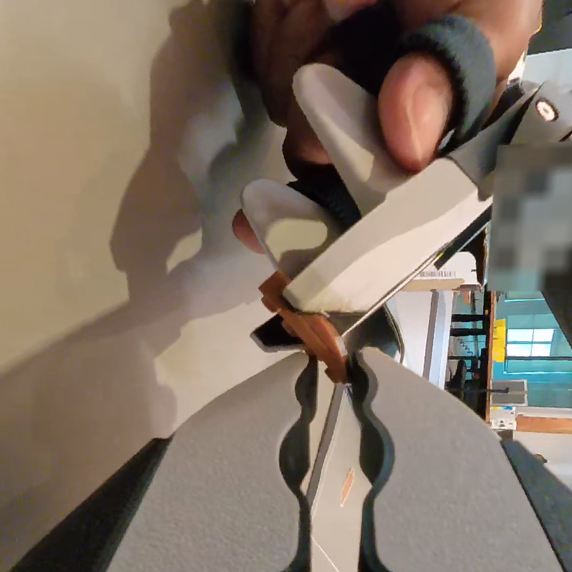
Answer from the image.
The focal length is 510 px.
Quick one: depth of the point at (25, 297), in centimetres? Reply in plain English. As far as I can tell, the point at (25, 297) is 11.7 centimeters from the camera.
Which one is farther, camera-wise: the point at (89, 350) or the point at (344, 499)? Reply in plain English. Checking the point at (89, 350) against the point at (344, 499), the farther from the camera turns out to be the point at (344, 499).
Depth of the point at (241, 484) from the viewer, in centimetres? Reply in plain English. The depth of the point at (241, 484) is 8.0 centimeters.
